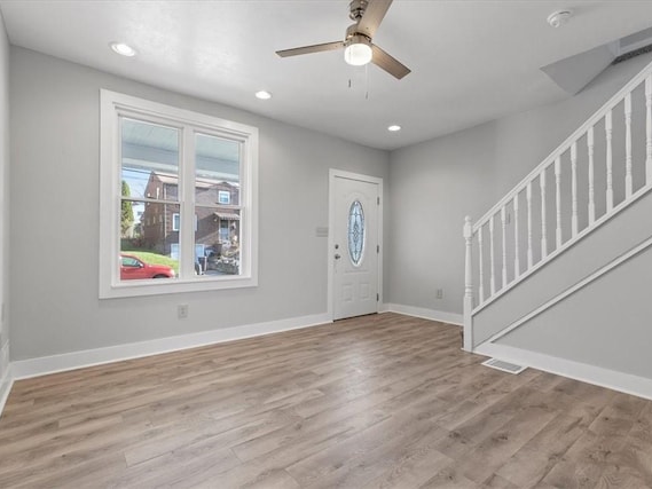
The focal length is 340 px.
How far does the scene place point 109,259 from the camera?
3.18 metres

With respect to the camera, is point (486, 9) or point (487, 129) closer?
point (486, 9)

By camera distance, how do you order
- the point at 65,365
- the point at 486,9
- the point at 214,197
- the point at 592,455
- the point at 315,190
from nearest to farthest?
1. the point at 592,455
2. the point at 486,9
3. the point at 65,365
4. the point at 214,197
5. the point at 315,190

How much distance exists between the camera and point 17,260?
110 inches

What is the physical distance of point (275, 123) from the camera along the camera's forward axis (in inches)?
173

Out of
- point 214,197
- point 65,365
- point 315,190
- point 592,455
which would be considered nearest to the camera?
point 592,455

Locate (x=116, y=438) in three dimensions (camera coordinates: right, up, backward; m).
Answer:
(-1.20, -1.11, -1.94)

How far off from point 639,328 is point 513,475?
1.75 m

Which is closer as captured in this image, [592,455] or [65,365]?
[592,455]

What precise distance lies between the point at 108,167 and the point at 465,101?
3.78 m

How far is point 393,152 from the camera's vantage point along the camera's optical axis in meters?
5.77

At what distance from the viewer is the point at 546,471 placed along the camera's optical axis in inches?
65.5

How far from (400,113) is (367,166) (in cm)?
137

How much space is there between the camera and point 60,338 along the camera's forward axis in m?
2.96

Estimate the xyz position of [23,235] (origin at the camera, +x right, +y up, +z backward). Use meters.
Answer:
(-2.50, 0.08, -2.81)

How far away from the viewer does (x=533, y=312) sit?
3.06 metres

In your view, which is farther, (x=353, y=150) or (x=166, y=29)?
(x=353, y=150)

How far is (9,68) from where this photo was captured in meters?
2.76

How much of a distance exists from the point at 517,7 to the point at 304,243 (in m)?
3.27

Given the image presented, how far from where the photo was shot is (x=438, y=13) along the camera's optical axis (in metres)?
2.37

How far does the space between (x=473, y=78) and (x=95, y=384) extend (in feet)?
14.1

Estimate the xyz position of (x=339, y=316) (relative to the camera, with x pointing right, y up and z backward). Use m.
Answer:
(0.20, -1.07, -5.05)

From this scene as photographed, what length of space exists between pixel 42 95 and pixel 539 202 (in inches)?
203
